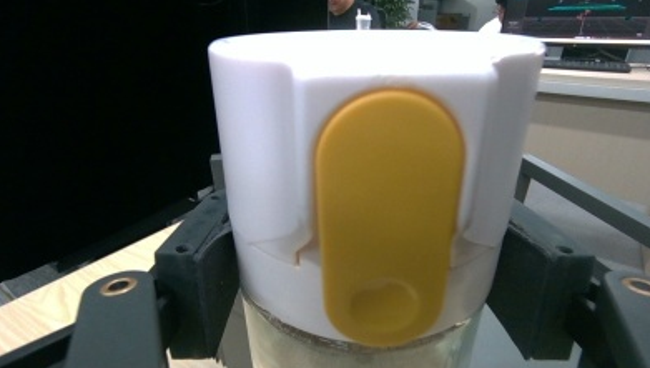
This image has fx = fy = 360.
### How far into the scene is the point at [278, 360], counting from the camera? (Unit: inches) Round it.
Maybe 3 inches.

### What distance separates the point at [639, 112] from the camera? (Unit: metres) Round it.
The point at [639, 112] sits about 1.23 metres away.

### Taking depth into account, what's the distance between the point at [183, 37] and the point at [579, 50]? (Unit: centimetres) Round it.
Around 170 centimetres.

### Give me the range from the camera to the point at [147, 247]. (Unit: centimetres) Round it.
51 centimetres or so.

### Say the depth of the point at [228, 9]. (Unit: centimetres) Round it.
Maybe 132 centimetres.

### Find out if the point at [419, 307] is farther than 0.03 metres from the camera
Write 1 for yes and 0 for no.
1

